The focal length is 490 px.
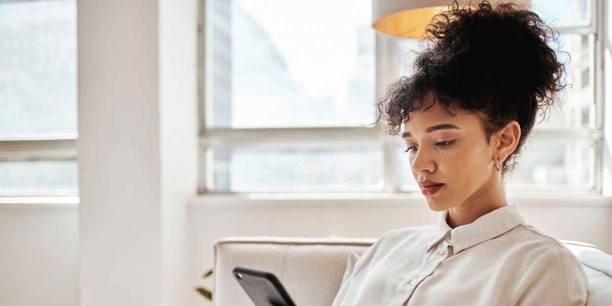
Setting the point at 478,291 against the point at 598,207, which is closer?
the point at 478,291

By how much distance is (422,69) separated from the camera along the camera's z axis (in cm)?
102

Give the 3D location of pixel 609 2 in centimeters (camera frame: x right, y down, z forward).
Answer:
(153, -76, 245)

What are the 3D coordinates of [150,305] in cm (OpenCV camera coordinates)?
(-76, 74, 238)

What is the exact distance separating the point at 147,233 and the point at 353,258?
1335 mm

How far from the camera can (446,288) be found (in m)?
0.91

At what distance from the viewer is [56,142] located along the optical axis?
286 cm

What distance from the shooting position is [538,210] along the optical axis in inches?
96.0

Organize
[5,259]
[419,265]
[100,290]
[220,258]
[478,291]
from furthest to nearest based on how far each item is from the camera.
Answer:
[5,259]
[100,290]
[220,258]
[419,265]
[478,291]

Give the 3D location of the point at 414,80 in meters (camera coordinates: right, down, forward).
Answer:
(0.23, -0.15, 1.02)

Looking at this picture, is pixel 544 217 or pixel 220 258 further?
pixel 544 217

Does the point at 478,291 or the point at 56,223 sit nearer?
the point at 478,291

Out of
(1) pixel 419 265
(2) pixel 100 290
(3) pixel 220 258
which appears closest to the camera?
(1) pixel 419 265

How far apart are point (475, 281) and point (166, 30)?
2.04m

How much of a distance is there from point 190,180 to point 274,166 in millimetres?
478

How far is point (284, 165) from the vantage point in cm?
279

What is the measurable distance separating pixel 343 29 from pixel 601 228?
5.53 feet

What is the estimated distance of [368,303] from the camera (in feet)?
3.51

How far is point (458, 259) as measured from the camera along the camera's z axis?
96 centimetres

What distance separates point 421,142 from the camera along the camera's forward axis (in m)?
1.00

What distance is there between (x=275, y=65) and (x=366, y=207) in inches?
38.4

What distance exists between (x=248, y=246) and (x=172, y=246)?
104 cm

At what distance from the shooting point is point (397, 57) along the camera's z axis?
270 cm
